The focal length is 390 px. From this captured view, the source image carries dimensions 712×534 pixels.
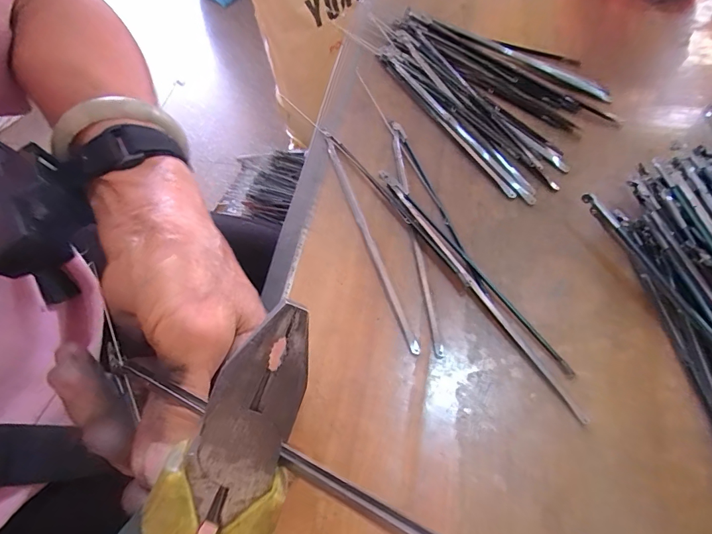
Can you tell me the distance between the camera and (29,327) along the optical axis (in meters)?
0.245

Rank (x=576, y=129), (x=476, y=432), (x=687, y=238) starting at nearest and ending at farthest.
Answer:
1. (x=476, y=432)
2. (x=687, y=238)
3. (x=576, y=129)

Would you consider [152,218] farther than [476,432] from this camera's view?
No

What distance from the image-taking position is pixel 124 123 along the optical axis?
0.213 meters

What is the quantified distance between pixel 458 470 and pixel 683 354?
5.53 inches

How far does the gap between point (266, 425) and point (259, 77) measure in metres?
1.482

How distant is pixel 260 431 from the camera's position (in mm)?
100

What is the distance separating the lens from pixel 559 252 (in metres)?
0.254

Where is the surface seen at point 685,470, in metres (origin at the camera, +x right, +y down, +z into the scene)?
(0.158, 0.097, 0.189)

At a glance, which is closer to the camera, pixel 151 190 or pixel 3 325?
pixel 151 190

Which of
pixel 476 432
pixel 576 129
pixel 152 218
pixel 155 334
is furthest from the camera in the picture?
pixel 576 129

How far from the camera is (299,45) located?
779mm

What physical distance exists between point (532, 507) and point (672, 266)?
0.519 feet

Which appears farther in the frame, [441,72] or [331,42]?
[331,42]

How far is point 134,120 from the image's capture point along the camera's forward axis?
21.7 cm

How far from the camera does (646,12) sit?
1.218ft

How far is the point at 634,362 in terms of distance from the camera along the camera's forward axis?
215 millimetres

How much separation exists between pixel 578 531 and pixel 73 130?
0.321 metres

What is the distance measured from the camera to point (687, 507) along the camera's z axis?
0.184 metres

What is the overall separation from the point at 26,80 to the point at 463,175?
28.3 centimetres

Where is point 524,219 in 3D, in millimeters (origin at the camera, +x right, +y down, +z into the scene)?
(114, -32, 267)

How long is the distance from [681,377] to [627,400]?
3.5 centimetres

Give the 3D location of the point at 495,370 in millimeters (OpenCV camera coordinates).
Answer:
(77, 57, 217)
